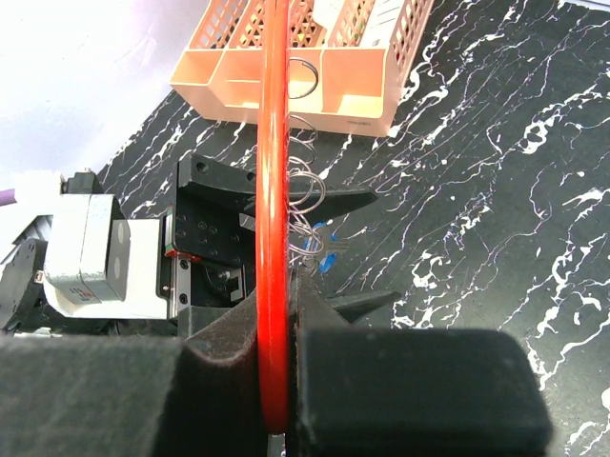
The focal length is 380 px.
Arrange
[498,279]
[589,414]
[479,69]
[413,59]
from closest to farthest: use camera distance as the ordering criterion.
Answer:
1. [589,414]
2. [498,279]
3. [479,69]
4. [413,59]

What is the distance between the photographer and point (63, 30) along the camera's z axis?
22.17 inches

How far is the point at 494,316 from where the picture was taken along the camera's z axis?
0.37 m

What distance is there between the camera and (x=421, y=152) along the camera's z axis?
0.46 metres

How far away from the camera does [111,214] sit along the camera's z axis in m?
0.17

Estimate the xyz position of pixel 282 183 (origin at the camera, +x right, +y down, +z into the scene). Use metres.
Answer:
(-0.005, -0.011, 0.084)

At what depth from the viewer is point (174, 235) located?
20.4 cm

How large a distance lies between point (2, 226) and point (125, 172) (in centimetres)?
24.6

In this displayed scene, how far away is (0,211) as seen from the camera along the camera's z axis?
657mm

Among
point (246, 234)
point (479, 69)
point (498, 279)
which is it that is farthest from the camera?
point (479, 69)

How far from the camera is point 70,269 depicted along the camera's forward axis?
0.15 meters

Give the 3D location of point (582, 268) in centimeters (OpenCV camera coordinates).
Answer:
(26.4, 3.5, 35.3)

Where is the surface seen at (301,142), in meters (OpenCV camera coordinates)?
(-0.006, -0.125, 0.523)

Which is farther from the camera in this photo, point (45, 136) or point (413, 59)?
point (45, 136)

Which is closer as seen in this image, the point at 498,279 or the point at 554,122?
the point at 498,279

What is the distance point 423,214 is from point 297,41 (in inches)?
12.67

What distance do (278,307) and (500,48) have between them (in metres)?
0.53

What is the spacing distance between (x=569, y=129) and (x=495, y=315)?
0.22 meters

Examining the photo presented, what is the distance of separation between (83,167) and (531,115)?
0.73 metres

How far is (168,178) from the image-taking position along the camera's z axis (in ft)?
2.02

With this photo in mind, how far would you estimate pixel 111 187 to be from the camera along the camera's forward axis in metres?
0.67

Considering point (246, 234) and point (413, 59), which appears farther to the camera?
point (413, 59)

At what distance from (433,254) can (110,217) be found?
335 millimetres
